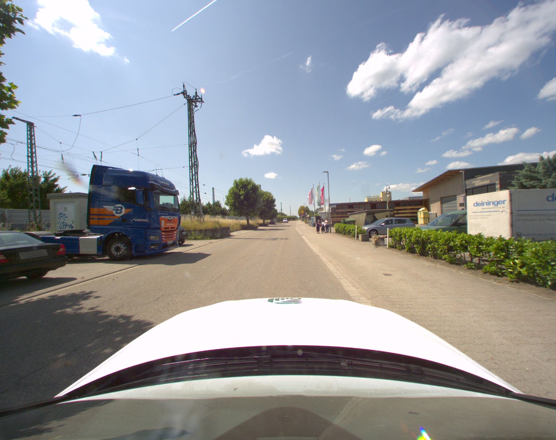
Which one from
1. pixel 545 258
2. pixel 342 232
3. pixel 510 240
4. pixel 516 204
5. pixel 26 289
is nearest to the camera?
pixel 545 258

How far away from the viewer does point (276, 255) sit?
903 centimetres

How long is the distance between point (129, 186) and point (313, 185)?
34016 mm

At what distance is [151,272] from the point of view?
21.0 ft

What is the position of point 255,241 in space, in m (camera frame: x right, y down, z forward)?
(-1.98, 1.70, 15.60)

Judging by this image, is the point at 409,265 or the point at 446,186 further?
the point at 446,186

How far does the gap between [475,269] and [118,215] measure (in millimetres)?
12171

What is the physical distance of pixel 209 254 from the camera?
10.1m

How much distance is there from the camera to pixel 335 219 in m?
53.3

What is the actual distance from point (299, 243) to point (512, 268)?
995 centimetres

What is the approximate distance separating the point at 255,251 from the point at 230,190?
26.9 metres

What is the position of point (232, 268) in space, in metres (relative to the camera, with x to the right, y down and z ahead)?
(-1.59, 1.57, 6.63)

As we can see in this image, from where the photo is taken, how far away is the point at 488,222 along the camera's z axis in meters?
6.30

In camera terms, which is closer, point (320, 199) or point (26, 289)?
point (26, 289)

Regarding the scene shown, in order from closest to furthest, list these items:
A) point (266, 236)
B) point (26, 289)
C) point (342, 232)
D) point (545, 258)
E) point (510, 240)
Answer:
1. point (545, 258)
2. point (510, 240)
3. point (26, 289)
4. point (342, 232)
5. point (266, 236)

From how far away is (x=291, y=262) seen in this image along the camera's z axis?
752cm

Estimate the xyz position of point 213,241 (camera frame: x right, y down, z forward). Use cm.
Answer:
(-520, 171, 1585)

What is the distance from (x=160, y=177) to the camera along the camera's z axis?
9594 millimetres

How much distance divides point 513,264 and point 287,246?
9078 mm

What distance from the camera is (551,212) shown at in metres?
5.66

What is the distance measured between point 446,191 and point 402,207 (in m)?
9.77

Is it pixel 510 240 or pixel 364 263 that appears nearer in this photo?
pixel 510 240

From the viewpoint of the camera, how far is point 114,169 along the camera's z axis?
857 centimetres
